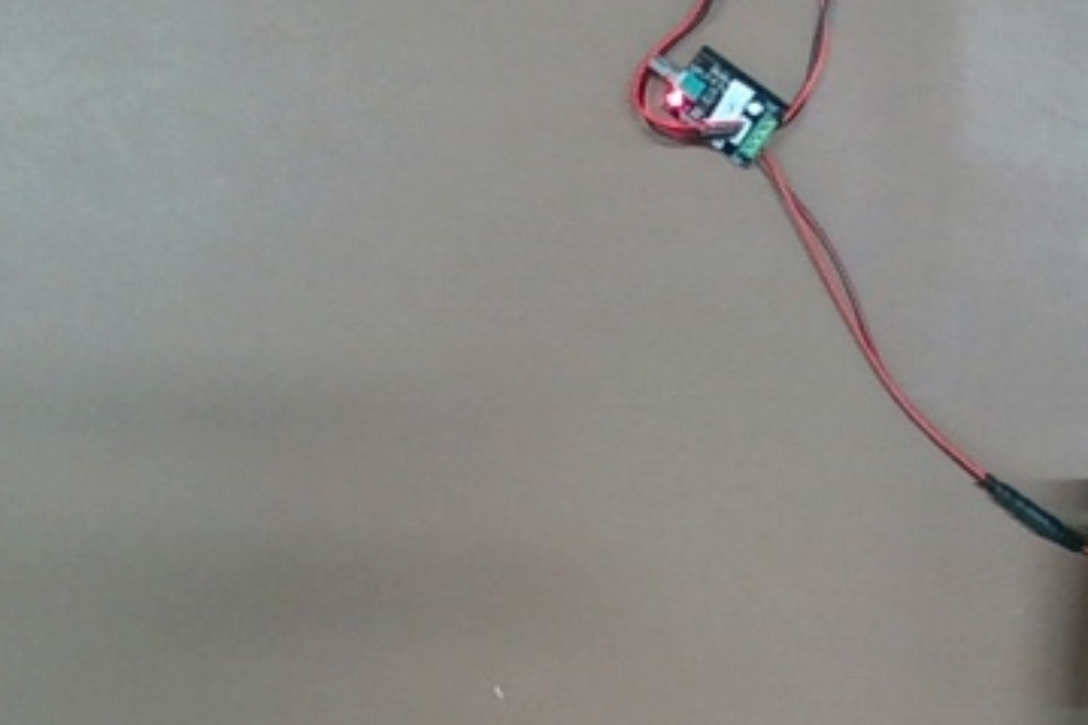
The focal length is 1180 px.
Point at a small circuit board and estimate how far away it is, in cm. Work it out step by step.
Position in the image: (719, 95)
Edges: (679, 74), (767, 138)
Apparent span = √((767 - 679)² + (138 - 74)²) = 109 px
Physical span ≈ 5.0 cm
Distance = focal length × physical span / apparent span = 1180 × 5.0 / 109 = 54.1 cm
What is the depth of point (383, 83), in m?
0.548
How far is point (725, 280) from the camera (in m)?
0.562
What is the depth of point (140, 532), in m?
0.584
